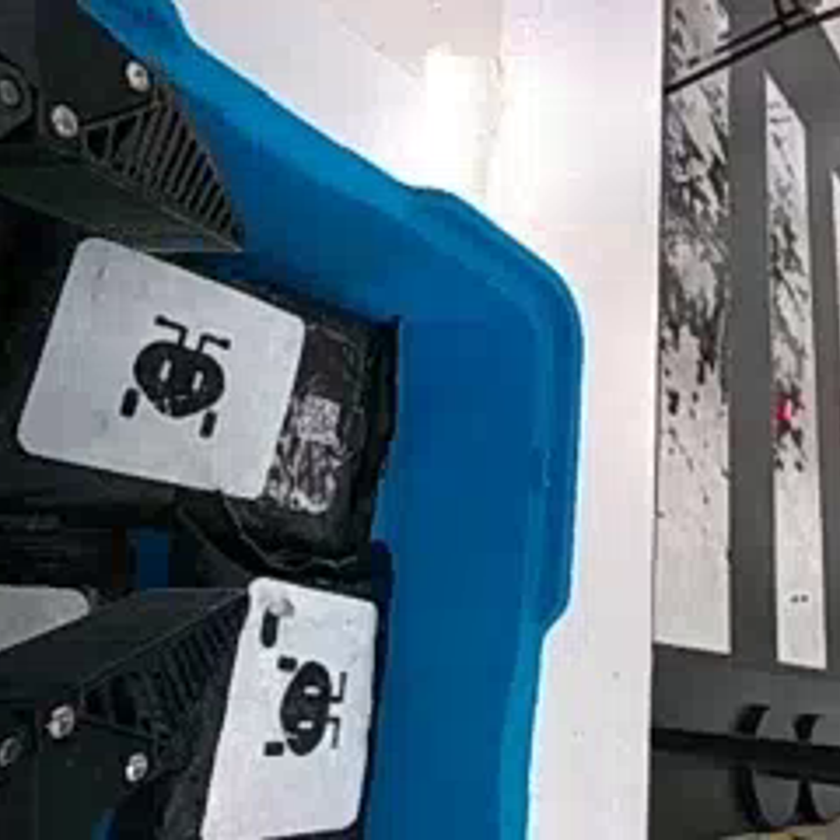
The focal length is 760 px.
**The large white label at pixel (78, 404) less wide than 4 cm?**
No

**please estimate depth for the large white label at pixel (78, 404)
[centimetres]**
18.7 cm

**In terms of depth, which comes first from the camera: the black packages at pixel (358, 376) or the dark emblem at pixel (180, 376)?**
The dark emblem

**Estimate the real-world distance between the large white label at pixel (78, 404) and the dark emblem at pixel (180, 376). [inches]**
1.0 in

